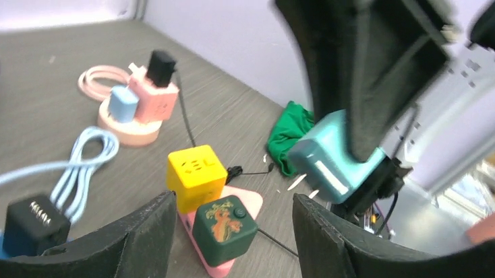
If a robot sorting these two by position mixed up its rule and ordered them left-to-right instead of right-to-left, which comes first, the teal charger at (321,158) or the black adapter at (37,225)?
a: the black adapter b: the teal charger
a: the black adapter
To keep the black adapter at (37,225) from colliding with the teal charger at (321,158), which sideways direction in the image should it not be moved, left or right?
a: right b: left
a: right
